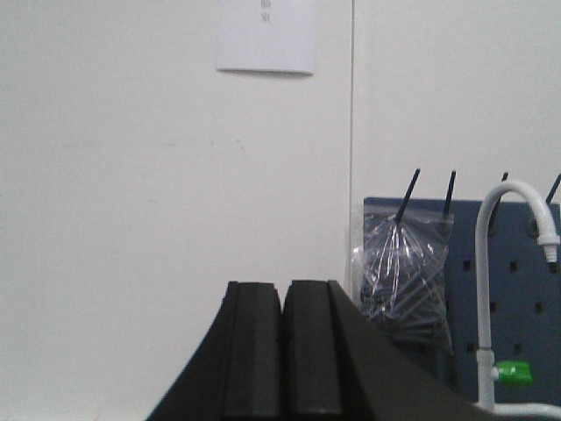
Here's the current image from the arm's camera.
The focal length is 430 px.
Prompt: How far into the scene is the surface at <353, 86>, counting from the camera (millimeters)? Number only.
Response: 908

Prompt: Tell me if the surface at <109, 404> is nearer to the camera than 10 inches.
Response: No

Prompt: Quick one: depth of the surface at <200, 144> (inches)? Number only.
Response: 34.5

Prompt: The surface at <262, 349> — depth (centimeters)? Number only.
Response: 8.5

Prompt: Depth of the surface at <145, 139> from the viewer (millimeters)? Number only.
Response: 870

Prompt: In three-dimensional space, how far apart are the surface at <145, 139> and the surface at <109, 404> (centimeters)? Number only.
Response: 50.5

